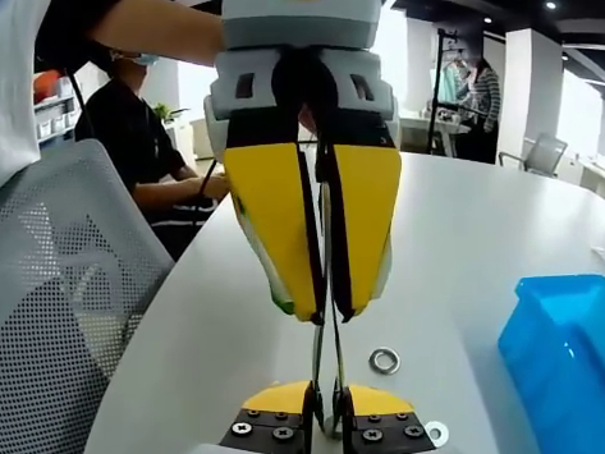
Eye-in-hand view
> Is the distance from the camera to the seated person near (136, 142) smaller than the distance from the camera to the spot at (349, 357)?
No.
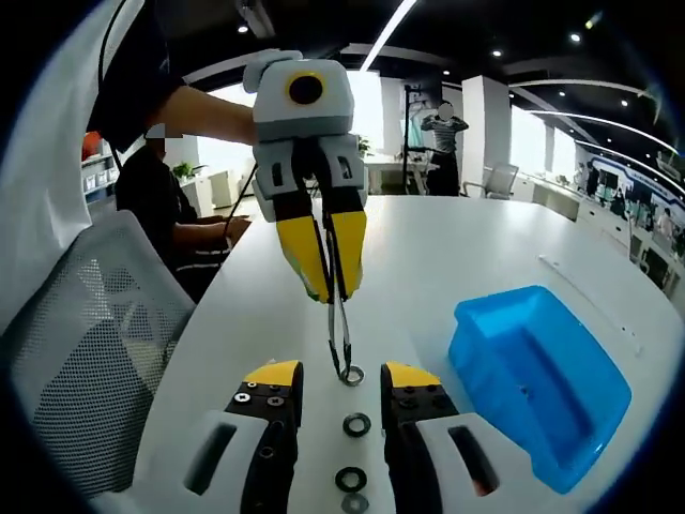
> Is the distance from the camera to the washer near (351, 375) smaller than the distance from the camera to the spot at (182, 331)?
Yes.
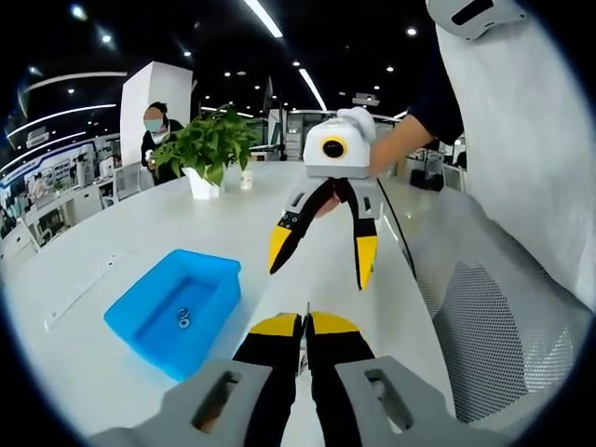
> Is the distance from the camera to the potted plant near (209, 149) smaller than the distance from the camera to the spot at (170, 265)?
No.
